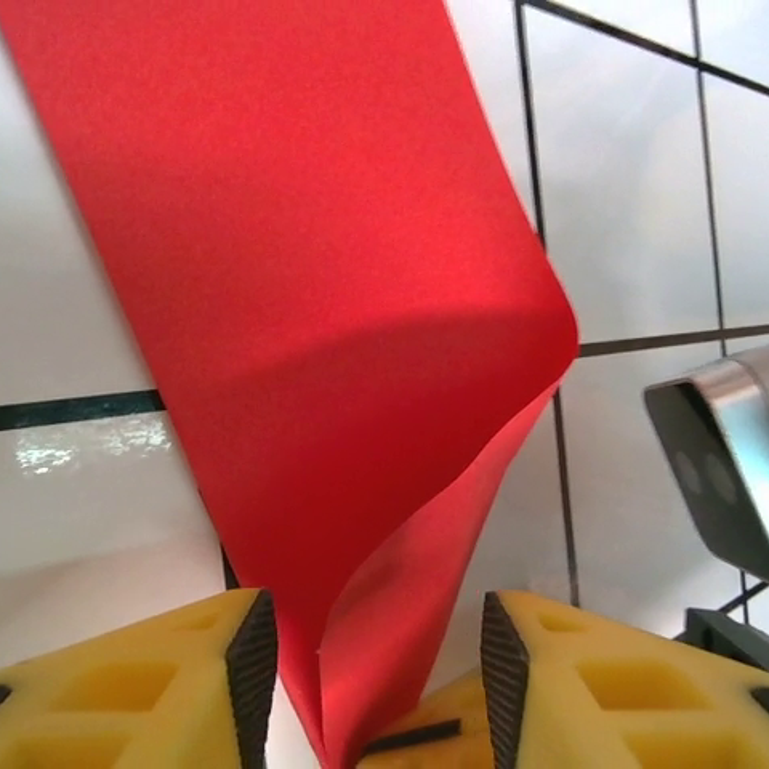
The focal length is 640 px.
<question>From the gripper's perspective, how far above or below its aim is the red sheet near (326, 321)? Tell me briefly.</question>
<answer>Approximately 2.6 cm up.</answer>
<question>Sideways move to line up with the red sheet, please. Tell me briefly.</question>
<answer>I'd say 1.1 cm to the left.</answer>
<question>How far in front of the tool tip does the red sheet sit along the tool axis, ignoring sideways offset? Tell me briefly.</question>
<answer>Close to 5.6 cm.</answer>
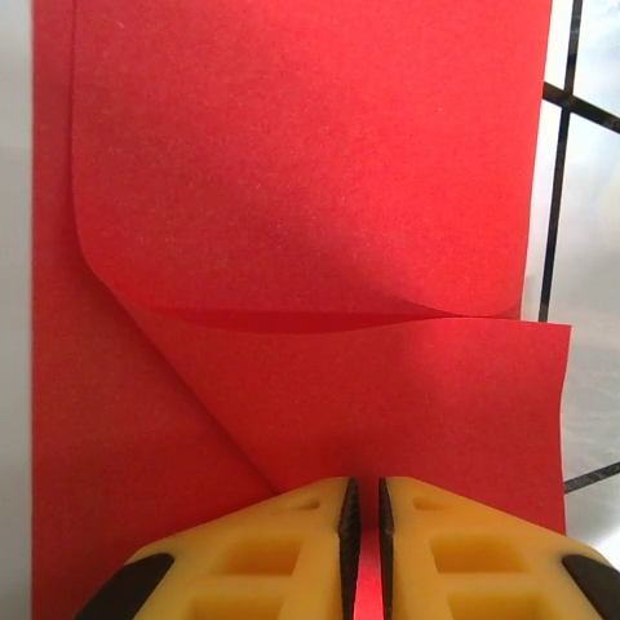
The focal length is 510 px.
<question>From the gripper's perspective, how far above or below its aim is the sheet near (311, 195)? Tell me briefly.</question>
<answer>Approximately 5.3 cm up.</answer>
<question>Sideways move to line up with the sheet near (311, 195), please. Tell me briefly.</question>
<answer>I'd say 0.9 cm to the left.</answer>
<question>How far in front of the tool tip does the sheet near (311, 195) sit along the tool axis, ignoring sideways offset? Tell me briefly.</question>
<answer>Close to 1.3 cm.</answer>
